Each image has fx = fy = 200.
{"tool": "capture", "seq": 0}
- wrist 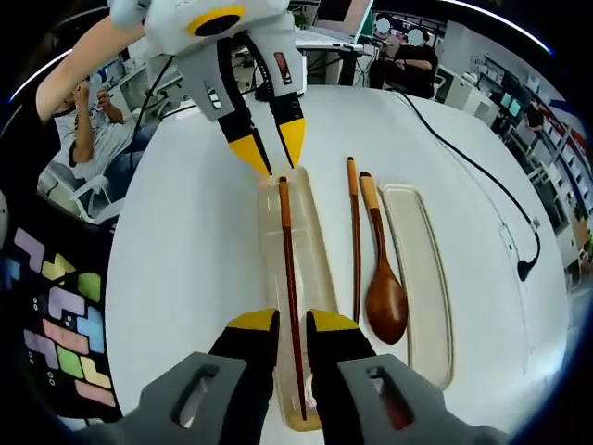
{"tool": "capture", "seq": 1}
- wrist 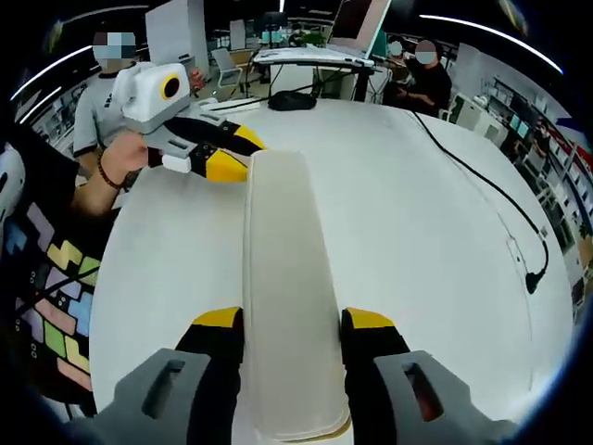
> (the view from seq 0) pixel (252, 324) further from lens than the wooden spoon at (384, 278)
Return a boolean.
False
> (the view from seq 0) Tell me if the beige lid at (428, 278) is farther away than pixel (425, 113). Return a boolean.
False
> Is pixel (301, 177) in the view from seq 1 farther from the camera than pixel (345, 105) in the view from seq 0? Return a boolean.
False
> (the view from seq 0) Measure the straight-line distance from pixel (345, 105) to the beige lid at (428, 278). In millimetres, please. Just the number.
336
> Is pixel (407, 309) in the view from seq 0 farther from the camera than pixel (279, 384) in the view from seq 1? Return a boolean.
True
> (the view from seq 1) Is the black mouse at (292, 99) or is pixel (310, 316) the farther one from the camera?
black mouse at (292, 99)
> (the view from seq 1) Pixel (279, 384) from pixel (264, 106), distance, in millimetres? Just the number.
453
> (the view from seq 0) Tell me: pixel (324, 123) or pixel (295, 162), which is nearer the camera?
pixel (295, 162)
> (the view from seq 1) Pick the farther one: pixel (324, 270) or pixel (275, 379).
pixel (324, 270)
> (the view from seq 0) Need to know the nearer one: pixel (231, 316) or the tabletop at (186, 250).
pixel (231, 316)
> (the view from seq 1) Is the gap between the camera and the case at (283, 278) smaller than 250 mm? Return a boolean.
True
